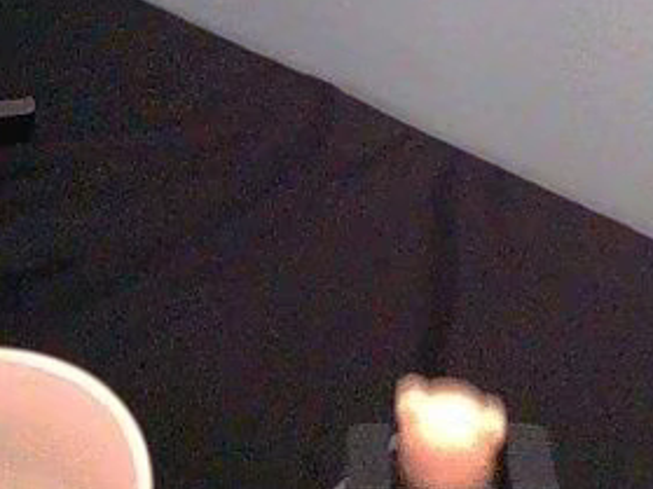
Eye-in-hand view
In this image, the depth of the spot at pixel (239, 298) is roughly 444 mm.
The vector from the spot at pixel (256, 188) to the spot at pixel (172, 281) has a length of 84 mm.
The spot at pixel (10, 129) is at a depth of 369 mm.
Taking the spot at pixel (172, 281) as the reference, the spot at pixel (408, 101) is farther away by 114 mm.
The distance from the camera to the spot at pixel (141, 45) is 645 mm.
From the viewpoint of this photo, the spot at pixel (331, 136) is 552 mm away.
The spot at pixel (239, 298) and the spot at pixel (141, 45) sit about 274 mm from each other.
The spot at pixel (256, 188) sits 513 mm from the camera.
